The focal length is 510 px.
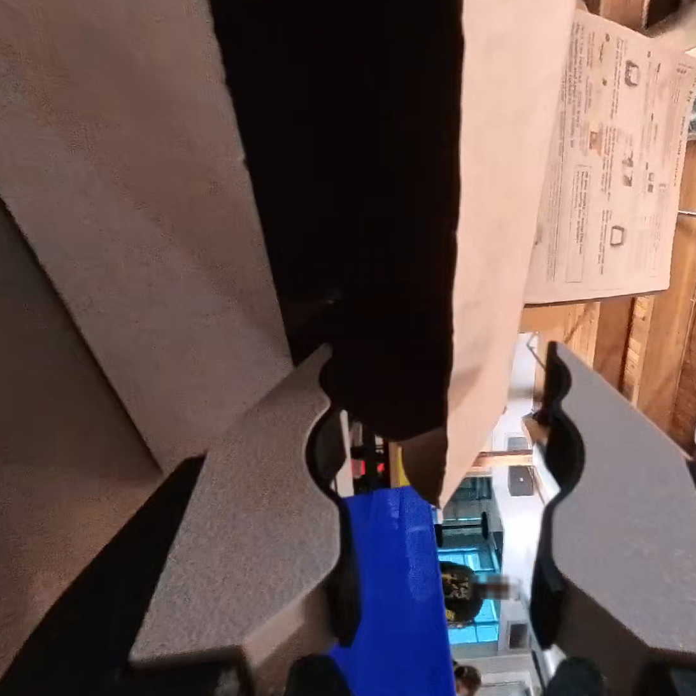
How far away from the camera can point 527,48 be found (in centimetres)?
9.6

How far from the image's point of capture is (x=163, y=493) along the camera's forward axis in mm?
89

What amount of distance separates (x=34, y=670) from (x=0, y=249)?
0.287ft

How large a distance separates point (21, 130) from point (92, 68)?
0.02m

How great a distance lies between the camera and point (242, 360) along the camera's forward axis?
144 millimetres

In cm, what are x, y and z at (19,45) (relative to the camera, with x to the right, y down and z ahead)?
(-5.4, -5.1, 10.6)

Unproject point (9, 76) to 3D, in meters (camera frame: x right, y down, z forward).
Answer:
(-0.057, -0.047, 0.109)

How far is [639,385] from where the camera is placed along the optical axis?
4496 mm

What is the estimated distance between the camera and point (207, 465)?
0.09 metres

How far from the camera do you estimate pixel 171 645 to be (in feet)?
0.21

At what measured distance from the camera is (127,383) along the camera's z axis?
0.15 m

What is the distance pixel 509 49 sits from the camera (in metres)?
0.09

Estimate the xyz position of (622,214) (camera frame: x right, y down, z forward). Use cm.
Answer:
(34.1, -16.3, 59.2)

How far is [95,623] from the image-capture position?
0.07 meters

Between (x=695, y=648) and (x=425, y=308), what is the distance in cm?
9.6
